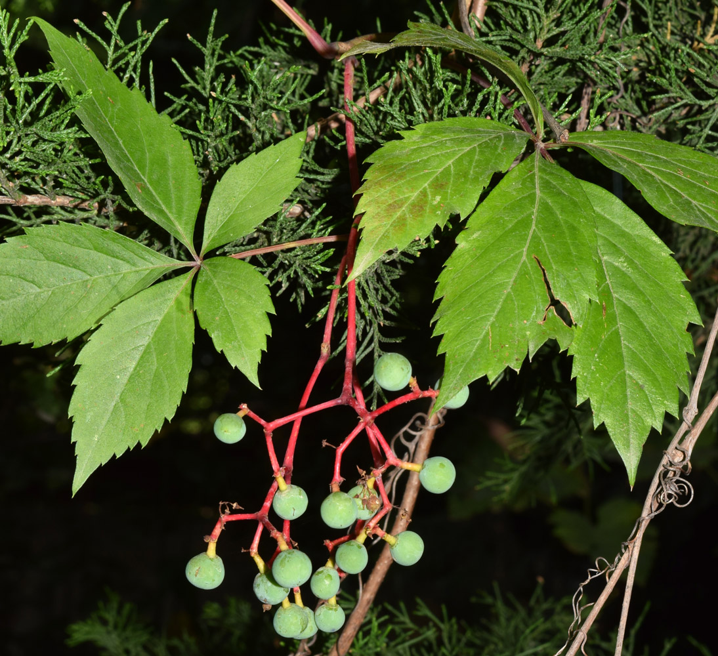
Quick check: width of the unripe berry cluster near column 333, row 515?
The unripe berry cluster near column 333, row 515 measures 5.5 centimeters across.
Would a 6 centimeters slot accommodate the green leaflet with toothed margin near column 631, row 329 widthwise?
yes
